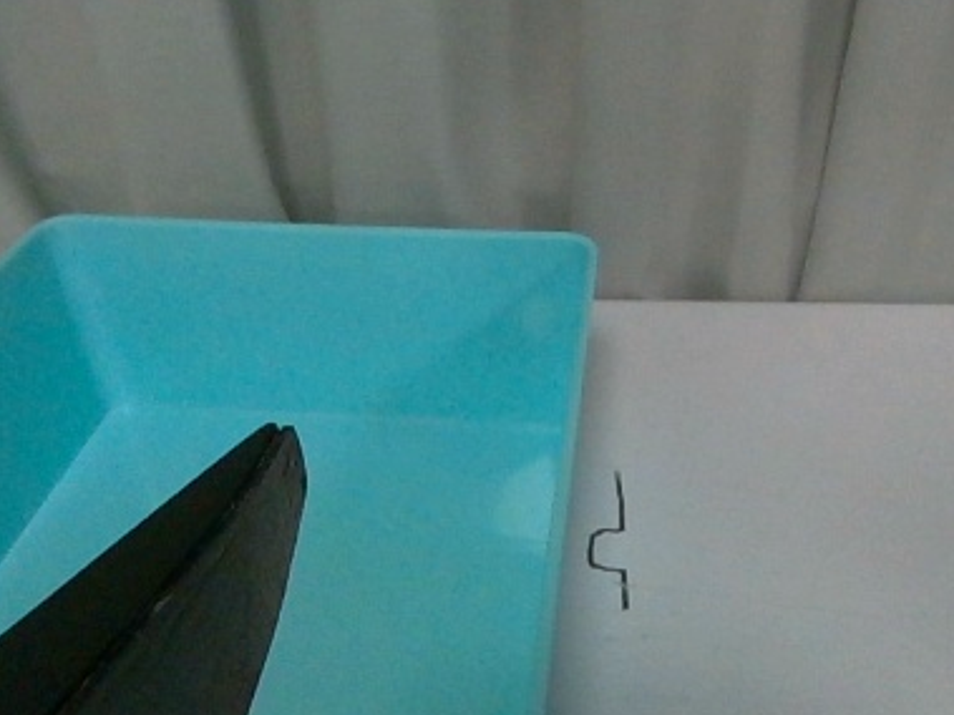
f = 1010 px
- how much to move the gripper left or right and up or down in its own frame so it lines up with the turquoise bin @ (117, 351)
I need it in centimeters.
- It's 23.4 centimeters left and 21.6 centimeters down.
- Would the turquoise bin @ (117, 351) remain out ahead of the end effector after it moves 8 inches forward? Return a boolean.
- true
